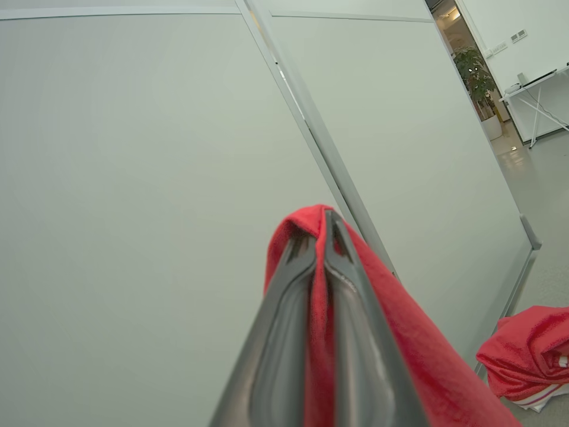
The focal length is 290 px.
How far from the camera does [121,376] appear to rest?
0.425 meters

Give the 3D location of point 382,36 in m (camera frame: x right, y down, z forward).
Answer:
(0.348, -0.628, 0.963)

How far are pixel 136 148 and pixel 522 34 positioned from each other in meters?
4.367

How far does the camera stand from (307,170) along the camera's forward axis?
0.680m

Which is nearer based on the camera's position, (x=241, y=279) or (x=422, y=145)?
(x=241, y=279)

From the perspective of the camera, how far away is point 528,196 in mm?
2153

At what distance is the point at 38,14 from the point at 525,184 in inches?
128.05

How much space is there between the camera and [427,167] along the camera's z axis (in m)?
0.930

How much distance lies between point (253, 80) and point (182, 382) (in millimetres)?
606

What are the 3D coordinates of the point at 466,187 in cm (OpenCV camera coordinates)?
(69.4, -10.1, 103.2)

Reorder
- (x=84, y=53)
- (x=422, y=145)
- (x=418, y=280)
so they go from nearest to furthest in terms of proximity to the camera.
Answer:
(x=84, y=53)
(x=418, y=280)
(x=422, y=145)

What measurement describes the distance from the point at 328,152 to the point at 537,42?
393.4cm

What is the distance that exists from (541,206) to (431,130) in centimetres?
162.5

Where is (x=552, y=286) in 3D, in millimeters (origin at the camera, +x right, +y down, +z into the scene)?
(593, 164, 574)

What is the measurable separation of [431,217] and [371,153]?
0.987 ft

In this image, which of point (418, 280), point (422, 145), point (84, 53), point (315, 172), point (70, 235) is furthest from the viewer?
point (422, 145)

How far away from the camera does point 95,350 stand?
41.7 cm

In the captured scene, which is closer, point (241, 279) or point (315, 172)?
point (241, 279)

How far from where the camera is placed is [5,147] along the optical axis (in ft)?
1.369

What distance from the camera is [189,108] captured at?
0.567 m

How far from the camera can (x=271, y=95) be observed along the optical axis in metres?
0.673

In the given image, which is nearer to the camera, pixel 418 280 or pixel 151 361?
pixel 151 361

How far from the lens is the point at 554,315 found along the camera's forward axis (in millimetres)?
391
